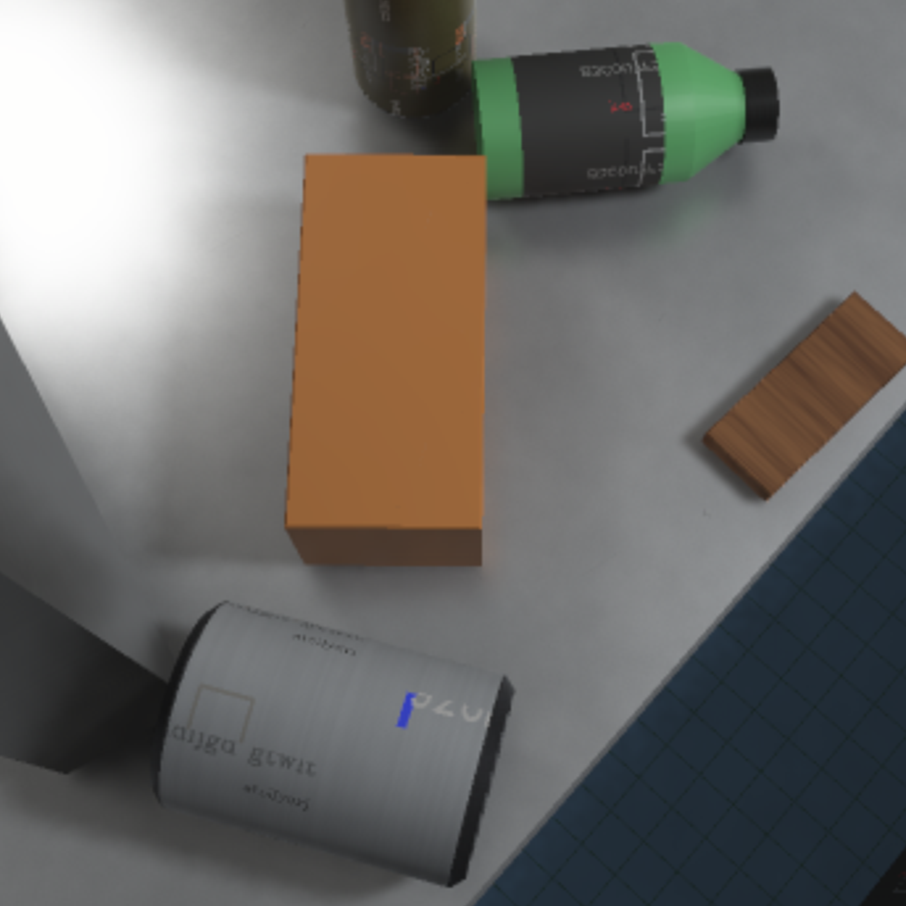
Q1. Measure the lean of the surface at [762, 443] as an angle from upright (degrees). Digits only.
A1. 90

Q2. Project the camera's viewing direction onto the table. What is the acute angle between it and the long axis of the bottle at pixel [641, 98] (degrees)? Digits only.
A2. 88

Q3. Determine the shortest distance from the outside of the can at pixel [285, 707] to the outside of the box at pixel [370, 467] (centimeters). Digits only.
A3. 2.7

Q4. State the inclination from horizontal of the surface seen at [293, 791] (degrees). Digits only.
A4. 35

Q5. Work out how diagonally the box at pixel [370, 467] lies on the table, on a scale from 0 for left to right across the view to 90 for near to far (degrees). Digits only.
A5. 89

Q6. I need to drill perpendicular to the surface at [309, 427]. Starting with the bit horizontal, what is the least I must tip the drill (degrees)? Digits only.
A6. 90

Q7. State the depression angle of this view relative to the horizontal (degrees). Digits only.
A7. 72

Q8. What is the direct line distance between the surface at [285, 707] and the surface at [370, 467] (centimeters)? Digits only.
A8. 9.0

